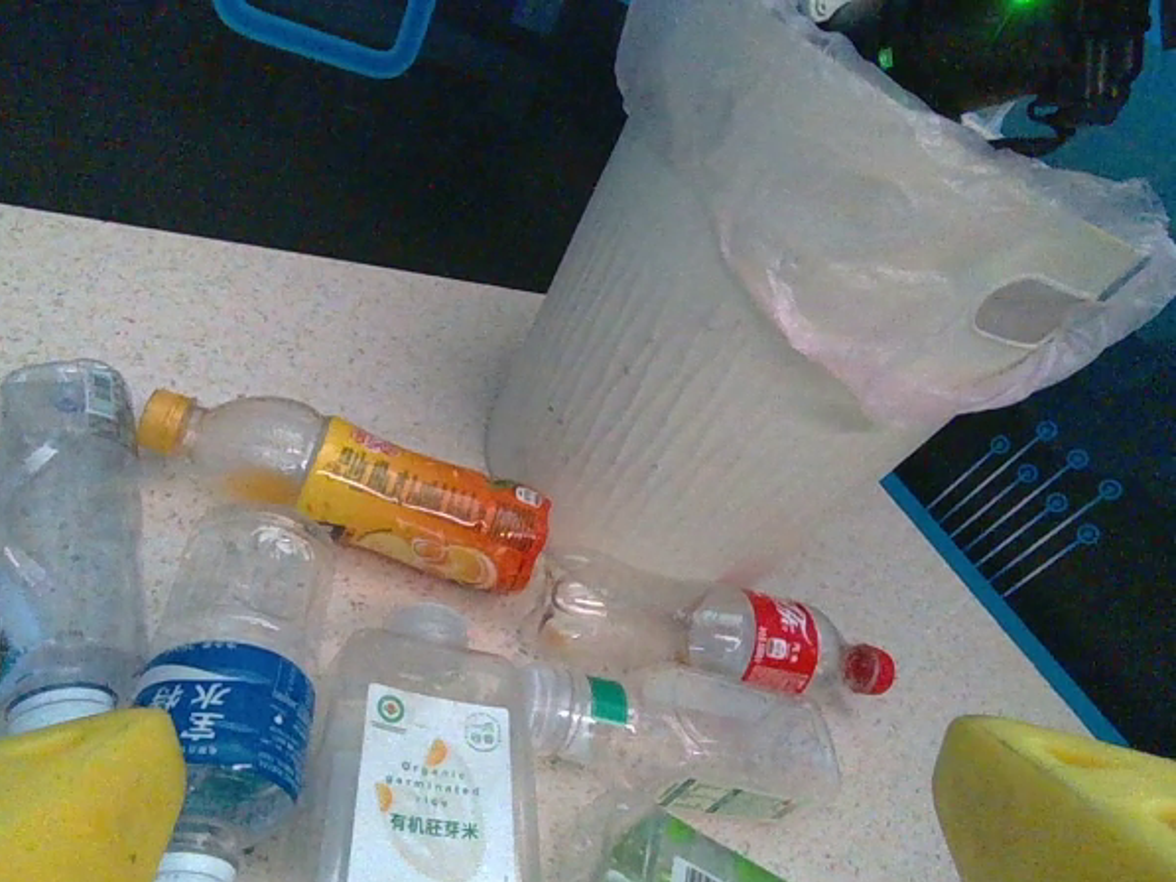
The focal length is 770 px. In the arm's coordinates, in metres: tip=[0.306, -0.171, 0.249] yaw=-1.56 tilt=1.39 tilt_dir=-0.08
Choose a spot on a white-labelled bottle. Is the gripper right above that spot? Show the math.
White-labelled bottle: at (416, 827)
Spot straight below the gripper: below the image
Offset right in the image ≈ 0.037 m
Offset up in the image ≈ 0.080 m
Image right, in the arm's axes = (cos(yaw), sin(yaw)) = (cos(-1.56), sin(-1.56)) = (0.011, -1.000)
Image up, in the arm's axes = (-sin(yaw), cos(yaw)) = (1.000, 0.011)
Move = offset right × image right + offset up × image up = 0.037 × (0.011, -1.000) + 0.080 × (1.000, 0.011) = (0.080, -0.036) m
Goal = tip + move = (0.306, -0.171) + (0.080, -0.036) = (0.386, -0.207) m
Distance to move = √(0.080² + (-0.036)²) = 0.088 m
Lined up (within 0.02 m)? 0.088 ≥ 0.02, so no
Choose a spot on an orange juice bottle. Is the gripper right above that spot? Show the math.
Orange juice bottle: at (430, 512)
Spot straight below the gripper: below the image
Offset right in the image ≈ 0.019 m
Offset up in the image ≈ 0.233 m
Image right, in the arm's axes = (cos(yaw), sin(yaw)) = (cos(-1.56), sin(-1.56)) = (0.011, -1.000)
Image up, in the arm's axes = (-sin(yaw), cos(yaw)) = (1.000, 0.011)
Move = offset right × image right + offset up × image up = 0.019 × (0.011, -1.000) + 0.233 × (1.000, 0.011) = (0.233, -0.016) m
Goal = tip + move = (0.306, -0.171) + (0.233, -0.016) = (0.539, -0.187) m
Distance to move = √(0.233² + (-0.016)²) = 0.234 m
Lined up (within 0.02 m)? 0.234 ≥ 0.02, so no
